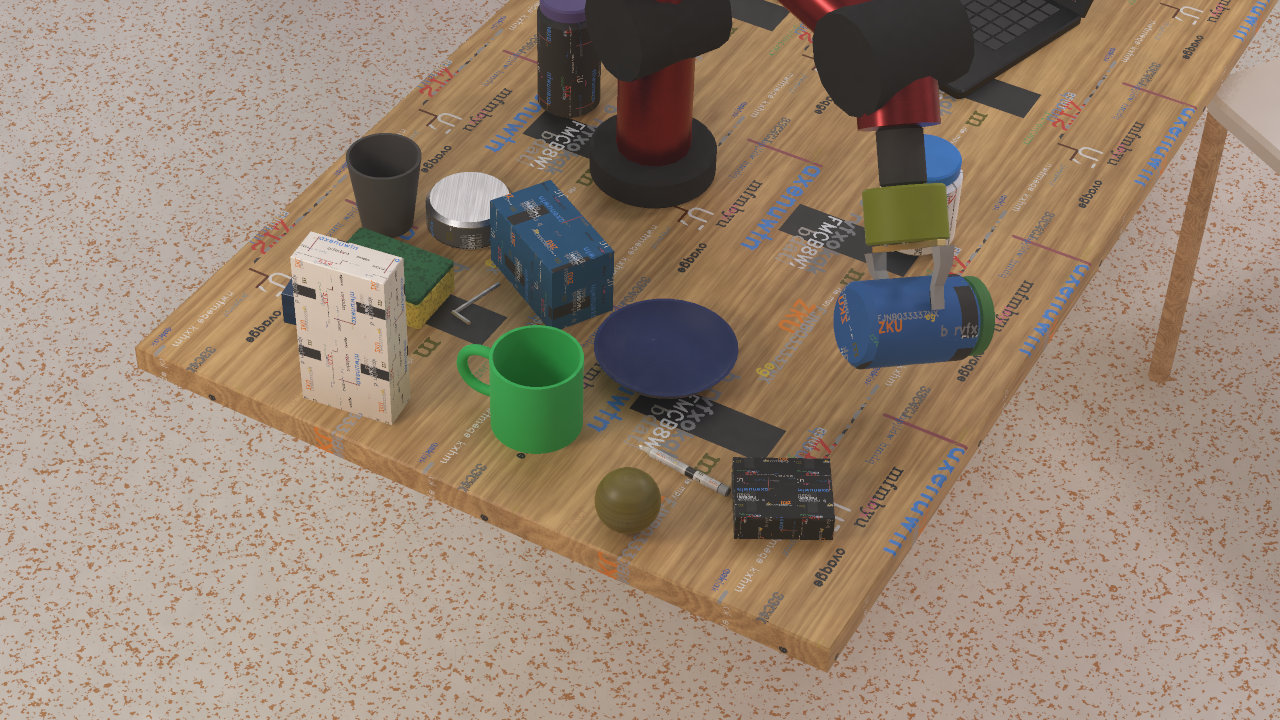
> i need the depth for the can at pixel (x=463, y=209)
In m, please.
2.38 m
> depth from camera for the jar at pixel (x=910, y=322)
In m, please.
2.13 m
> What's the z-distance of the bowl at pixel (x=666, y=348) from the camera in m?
2.29 m
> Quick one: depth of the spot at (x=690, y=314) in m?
2.30 m
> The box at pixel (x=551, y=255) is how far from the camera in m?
2.27 m
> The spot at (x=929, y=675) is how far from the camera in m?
2.86 m
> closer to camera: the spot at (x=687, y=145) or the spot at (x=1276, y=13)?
the spot at (x=687, y=145)
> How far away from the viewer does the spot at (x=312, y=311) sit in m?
2.15 m
